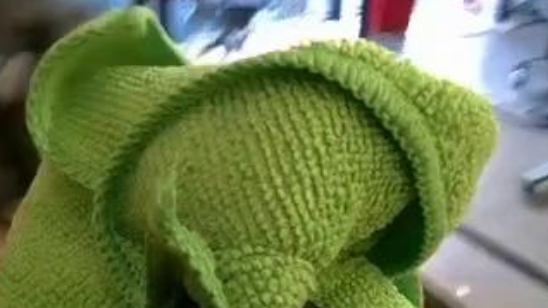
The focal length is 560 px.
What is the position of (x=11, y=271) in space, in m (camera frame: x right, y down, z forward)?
(-0.060, 0.026, 0.118)

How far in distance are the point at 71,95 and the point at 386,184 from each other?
7.2 centimetres

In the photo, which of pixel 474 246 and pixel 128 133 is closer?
pixel 128 133

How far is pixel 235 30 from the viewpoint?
3839mm

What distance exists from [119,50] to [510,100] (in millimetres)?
3627

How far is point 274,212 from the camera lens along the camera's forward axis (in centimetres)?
9.1

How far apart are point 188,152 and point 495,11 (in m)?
5.084

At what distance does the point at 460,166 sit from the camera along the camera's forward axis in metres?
0.109

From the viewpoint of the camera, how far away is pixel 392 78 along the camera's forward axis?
0.106 m

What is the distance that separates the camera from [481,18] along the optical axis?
484.1 centimetres

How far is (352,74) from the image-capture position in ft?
0.327

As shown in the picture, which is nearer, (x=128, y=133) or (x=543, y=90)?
(x=128, y=133)

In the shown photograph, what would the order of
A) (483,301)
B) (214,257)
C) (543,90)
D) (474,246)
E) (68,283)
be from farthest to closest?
1. (543,90)
2. (474,246)
3. (483,301)
4. (68,283)
5. (214,257)

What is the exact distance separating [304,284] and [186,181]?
0.026 metres

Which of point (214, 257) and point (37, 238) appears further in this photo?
point (37, 238)

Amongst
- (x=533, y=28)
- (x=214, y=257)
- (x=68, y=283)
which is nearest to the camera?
(x=214, y=257)

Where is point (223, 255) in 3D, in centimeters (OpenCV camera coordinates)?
(-0.8, 1.6, 8.9)

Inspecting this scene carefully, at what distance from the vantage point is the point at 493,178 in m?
2.697

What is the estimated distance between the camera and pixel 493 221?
236.8 cm

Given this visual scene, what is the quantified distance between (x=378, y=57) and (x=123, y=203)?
5.5cm

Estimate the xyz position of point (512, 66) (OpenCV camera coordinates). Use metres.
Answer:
(1.516, -0.552, 3.915)

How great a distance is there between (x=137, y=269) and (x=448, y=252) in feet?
7.181

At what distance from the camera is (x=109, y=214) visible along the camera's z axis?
10.7cm
